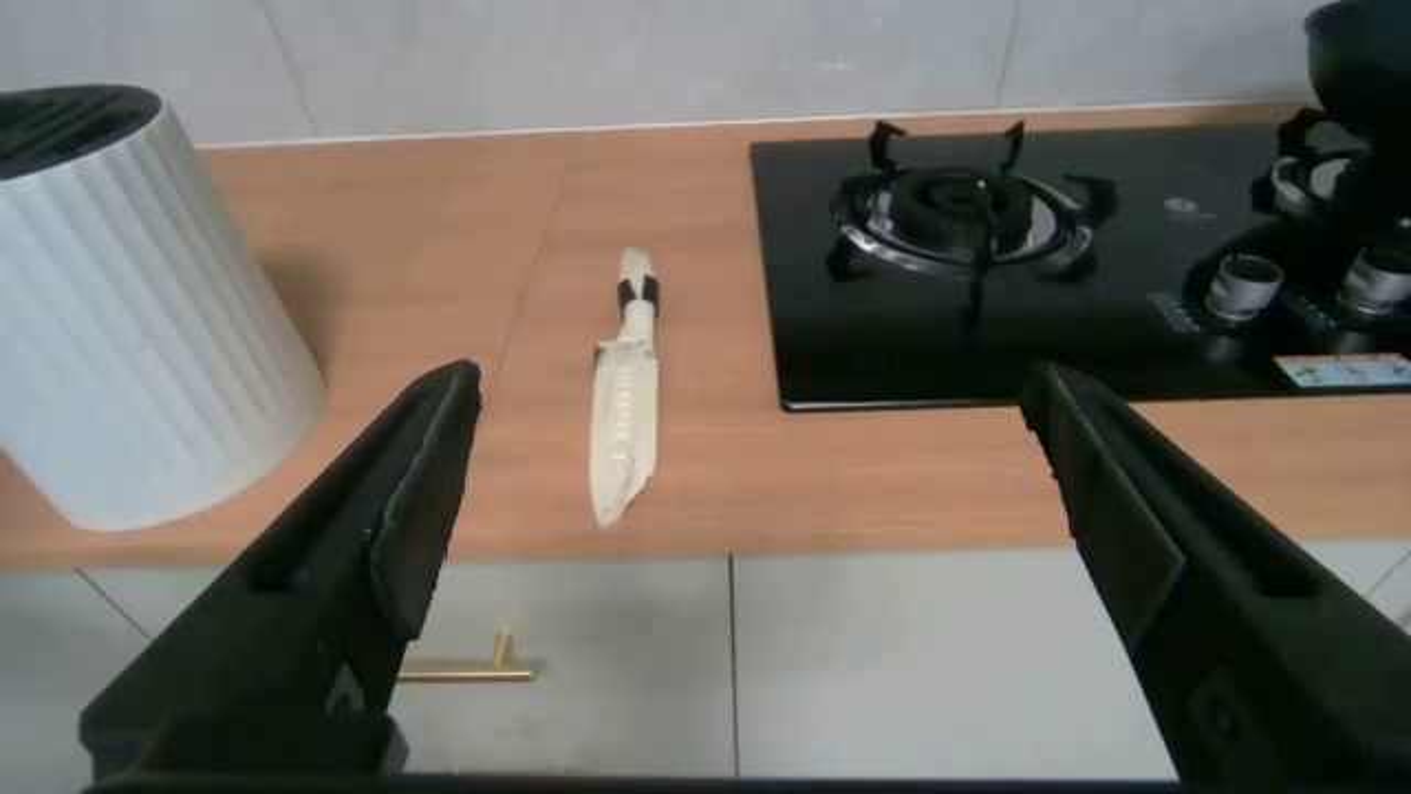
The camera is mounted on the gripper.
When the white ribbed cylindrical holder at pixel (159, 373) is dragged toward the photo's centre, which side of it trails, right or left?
left
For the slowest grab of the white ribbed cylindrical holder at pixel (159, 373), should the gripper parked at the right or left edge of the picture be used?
right
